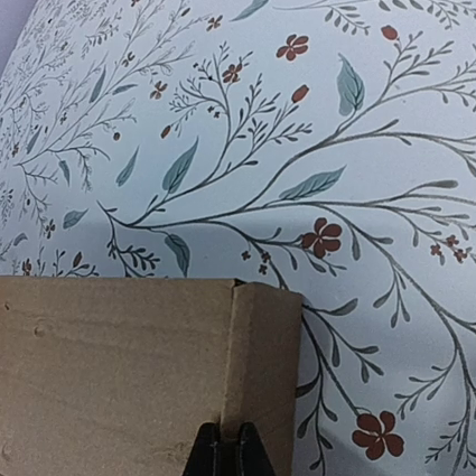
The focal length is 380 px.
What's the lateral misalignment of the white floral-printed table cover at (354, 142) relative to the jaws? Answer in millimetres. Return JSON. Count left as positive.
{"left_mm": -50}

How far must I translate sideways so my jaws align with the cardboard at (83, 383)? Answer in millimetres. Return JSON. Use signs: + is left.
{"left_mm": 47}

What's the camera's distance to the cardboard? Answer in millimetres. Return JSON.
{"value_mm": 113}

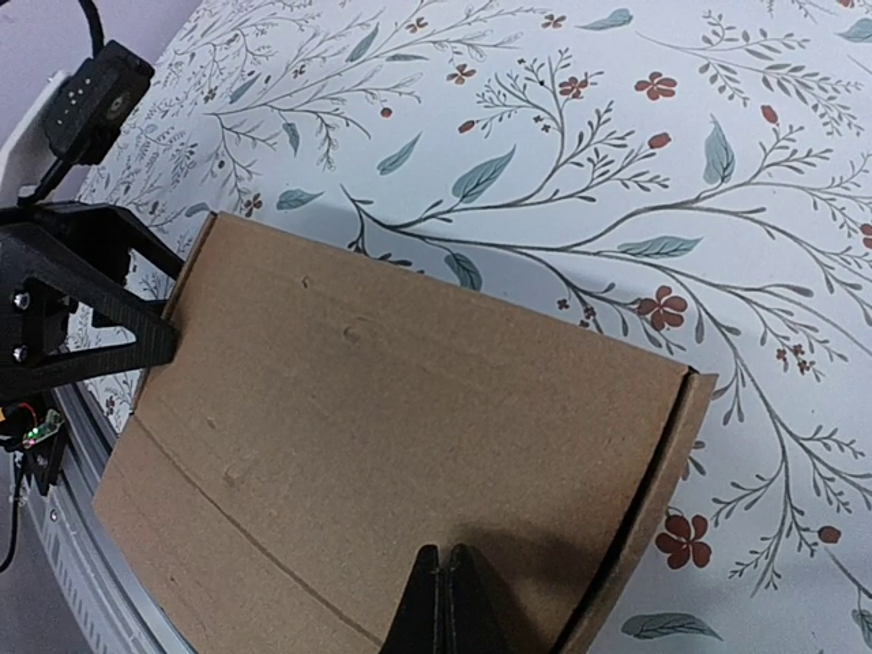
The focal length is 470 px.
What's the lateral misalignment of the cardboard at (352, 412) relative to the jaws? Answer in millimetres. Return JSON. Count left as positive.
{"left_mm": 23}

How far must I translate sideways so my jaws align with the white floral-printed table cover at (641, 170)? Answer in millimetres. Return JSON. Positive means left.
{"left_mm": -74}

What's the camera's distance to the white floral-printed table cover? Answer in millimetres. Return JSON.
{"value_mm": 153}

